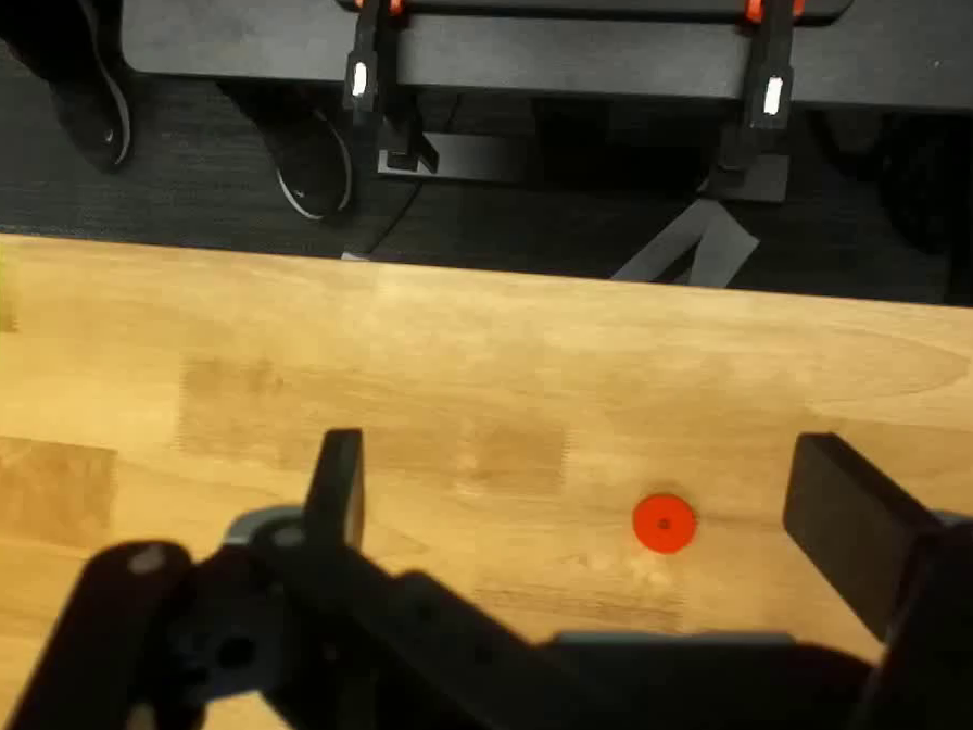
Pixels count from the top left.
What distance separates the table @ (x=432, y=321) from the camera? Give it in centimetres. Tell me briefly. The camera sees the table @ (x=432, y=321) at a depth of 52.4 cm.
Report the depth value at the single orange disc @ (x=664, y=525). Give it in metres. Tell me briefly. The single orange disc @ (x=664, y=525) sits 0.499 m from the camera.
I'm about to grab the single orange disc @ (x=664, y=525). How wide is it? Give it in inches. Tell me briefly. The width of the single orange disc @ (x=664, y=525) is 1.5 in.
